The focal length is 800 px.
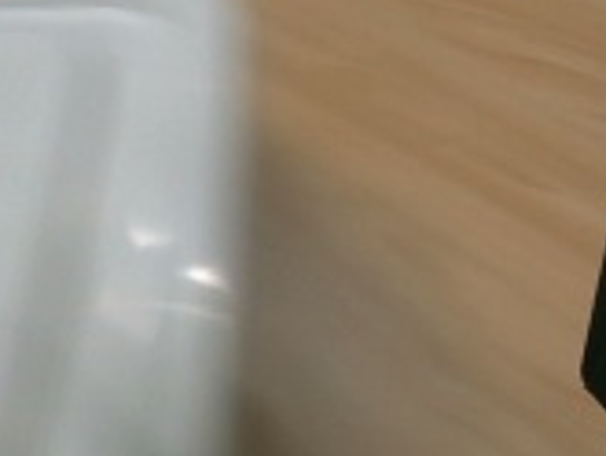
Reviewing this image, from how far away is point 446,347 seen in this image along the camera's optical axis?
0.293m

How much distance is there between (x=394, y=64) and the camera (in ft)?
1.244

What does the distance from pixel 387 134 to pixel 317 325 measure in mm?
99

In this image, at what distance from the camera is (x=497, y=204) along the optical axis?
0.330 m

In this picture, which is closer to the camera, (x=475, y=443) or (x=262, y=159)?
(x=475, y=443)

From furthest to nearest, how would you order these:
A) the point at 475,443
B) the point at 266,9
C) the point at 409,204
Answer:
the point at 266,9
the point at 409,204
the point at 475,443

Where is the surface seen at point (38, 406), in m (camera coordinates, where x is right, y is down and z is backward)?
(-0.090, 0.061, -0.265)

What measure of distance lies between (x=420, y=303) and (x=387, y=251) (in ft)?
0.083

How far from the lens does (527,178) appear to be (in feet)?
1.107

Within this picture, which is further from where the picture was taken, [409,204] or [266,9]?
[266,9]

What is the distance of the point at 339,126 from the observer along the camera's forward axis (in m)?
0.356

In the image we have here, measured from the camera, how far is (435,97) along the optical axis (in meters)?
0.366

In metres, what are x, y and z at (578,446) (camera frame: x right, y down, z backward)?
(0.088, 0.071, -0.272)

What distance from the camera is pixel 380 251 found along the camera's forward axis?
0.318 metres

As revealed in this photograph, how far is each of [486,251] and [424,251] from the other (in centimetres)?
2.3

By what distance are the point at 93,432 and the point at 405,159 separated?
17.0cm

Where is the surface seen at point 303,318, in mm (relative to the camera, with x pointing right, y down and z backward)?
(-1, 33, -301)

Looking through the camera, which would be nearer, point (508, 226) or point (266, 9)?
point (508, 226)

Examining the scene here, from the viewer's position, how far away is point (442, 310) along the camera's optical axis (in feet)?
0.992

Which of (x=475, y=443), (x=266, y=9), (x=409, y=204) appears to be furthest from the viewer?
(x=266, y=9)

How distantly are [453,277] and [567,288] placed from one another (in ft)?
0.132

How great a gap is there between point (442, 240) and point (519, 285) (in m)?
0.033

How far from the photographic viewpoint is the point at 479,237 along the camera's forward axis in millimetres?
321
